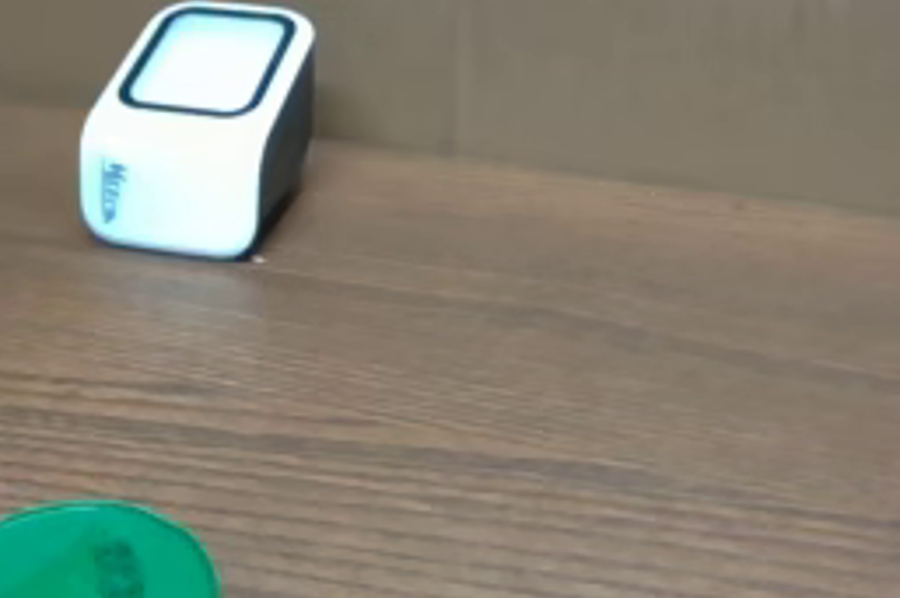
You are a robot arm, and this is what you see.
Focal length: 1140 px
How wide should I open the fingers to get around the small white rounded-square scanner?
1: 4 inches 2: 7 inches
1

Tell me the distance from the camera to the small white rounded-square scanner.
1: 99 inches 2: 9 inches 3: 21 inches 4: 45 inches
3

